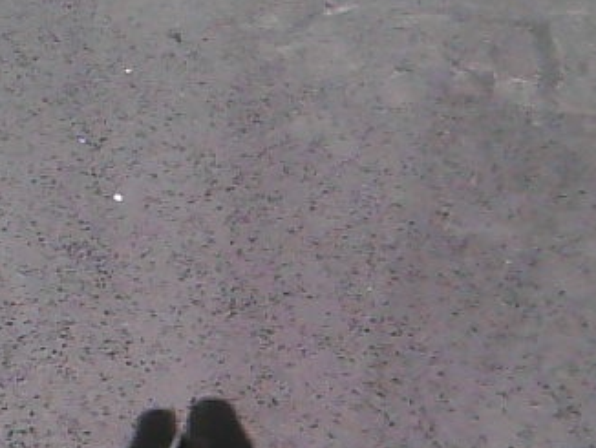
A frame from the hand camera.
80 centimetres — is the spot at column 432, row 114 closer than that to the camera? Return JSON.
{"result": true}
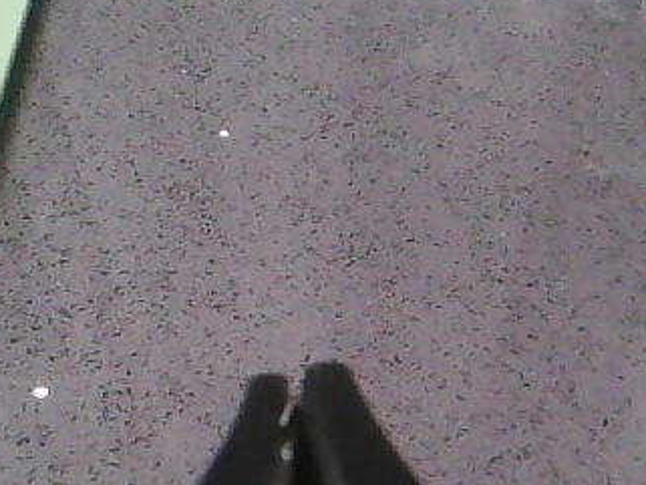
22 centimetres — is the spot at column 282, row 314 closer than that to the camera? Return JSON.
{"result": false}
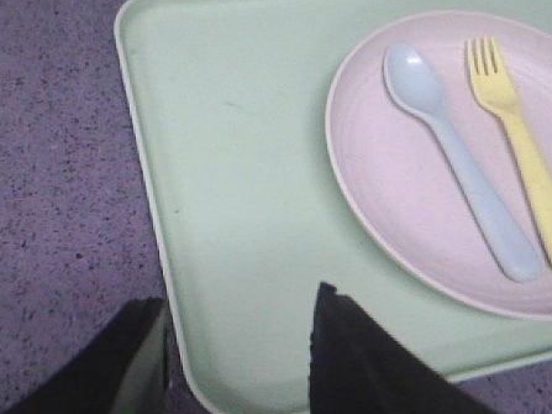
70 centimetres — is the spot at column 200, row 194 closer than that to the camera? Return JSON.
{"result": true}
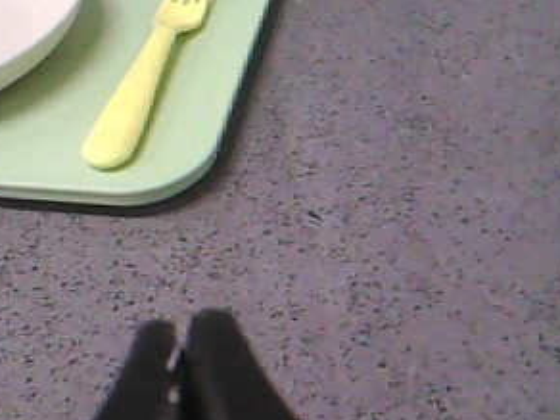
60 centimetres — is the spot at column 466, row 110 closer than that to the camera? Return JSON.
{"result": true}
